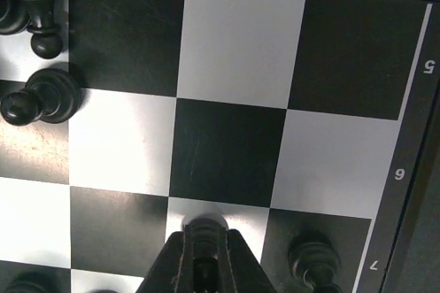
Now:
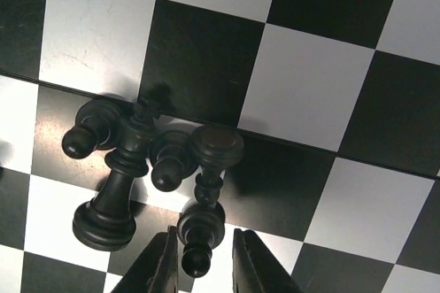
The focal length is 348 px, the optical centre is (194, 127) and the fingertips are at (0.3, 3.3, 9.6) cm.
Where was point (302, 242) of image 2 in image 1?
[175, 98]
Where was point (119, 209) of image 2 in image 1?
out of view
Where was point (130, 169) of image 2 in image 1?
out of view
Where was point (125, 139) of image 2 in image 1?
out of view
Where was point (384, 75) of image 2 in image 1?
out of view
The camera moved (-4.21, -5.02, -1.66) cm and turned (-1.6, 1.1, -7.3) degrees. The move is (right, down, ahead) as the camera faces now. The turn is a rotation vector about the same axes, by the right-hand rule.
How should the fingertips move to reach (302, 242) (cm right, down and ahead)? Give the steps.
Match in image 1: (175, 98)
Lens distortion: small
Corrected for the turn = (175, 98) rotated by (1.6, -1.1, 7.3) degrees = (173, 86)
Shift in y = 86 - 242 = -156 px
Pixels from centre = 86 - 127 = -41 px
Depth = (focal length · move down - pixels from centre · move ahead) / shift = (348 · (-5.02) - (-41) · (-1.66)) / (-156) = (-1746.96 - 68.06) / (-156) = -1815.02 / (-156) = 11.6 cm
Right of the camera = (x - centre x) · depth / focal length = (302 - 194) · 11.6 / 348 = 3.6 cm
Down from the camera = (y - centre y) · depth / focal length = (242 - 127) · 11.6 / 348 = 3.8 cm
Offset = (right, down, depth) - fingertips = (3.6, 3.8, 11.6) - (0.3, 3.3, 9.6) = (3.3, 0.5, 2.0) cm
Is that point where the fingertips would close? no
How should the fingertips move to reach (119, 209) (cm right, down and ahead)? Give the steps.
Match in image 1: out of view, so can't triangulate
Estimated depth ≈ 10.3 cm
Right of the camera = (x - centre x) · depth / focal length = (119 - 194) · 10.3 / 348 = -2.2 cm
Down from the camera = (y - centre y) · depth / focal length = (209 - 127) · 10.3 / 348 = 2.4 cm
Offset = (right, down, depth) - fingertips = (-2.2, 2.4, 10.3) - (0.3, 3.3, 9.6) = (-2.5, -0.9, 0.7) cm
Is that point where the fingertips would close? maybe
